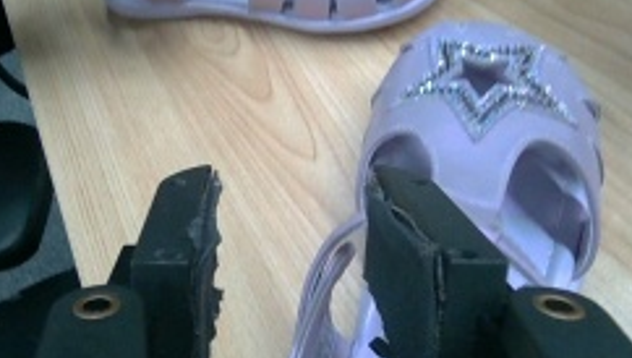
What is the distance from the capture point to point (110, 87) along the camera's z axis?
265 mm

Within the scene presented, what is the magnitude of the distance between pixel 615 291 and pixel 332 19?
146 millimetres

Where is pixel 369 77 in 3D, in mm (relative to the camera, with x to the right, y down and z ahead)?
(21, -42, 241)

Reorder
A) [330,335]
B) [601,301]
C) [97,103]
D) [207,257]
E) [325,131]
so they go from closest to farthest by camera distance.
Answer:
[207,257]
[330,335]
[601,301]
[325,131]
[97,103]

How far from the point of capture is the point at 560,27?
0.784 feet

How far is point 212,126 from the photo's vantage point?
23.8cm

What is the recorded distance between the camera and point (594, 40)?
0.762 ft

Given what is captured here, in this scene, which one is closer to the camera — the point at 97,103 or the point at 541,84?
the point at 541,84

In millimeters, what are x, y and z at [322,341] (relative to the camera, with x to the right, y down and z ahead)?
(1, 42, 150)

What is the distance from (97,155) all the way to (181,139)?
3.9 centimetres

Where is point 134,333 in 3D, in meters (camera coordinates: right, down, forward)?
(-0.021, 0.018, 0.063)

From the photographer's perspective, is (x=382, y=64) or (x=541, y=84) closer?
(x=541, y=84)

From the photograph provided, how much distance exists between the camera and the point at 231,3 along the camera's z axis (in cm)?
26.7

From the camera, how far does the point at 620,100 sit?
0.21 meters

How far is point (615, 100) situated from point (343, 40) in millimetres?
107

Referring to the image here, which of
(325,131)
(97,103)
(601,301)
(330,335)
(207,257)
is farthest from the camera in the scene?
(97,103)

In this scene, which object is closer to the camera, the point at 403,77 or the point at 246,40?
the point at 403,77

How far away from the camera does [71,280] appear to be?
30.2 centimetres

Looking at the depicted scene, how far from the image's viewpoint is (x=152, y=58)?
272 millimetres

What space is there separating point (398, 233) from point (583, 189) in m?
0.10

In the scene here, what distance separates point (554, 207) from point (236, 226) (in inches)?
4.09

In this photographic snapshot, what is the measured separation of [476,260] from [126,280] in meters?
0.05

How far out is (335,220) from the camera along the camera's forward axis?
0.20 metres
